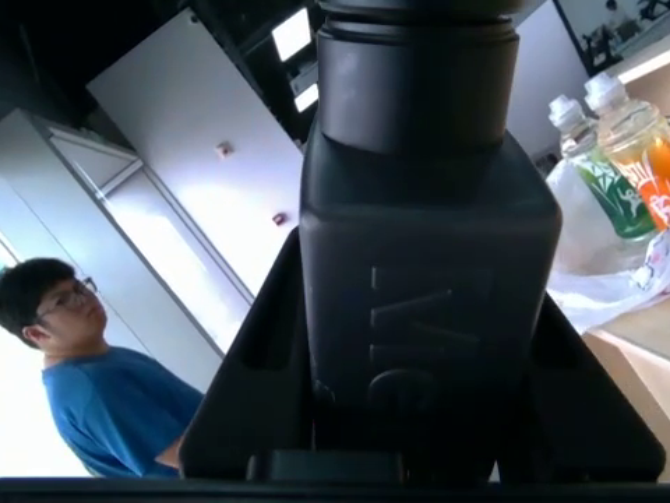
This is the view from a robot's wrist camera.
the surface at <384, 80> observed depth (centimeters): 6.2
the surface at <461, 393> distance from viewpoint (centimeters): 7.3
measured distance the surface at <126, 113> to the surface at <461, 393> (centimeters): 398.4
